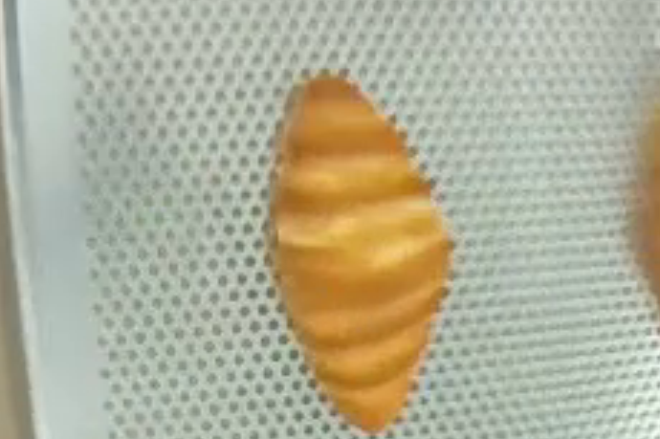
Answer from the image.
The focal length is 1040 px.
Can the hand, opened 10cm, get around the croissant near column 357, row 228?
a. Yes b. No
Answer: a
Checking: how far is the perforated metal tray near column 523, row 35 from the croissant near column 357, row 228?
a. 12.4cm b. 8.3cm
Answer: a
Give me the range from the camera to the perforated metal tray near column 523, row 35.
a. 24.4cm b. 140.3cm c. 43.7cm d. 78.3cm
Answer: c
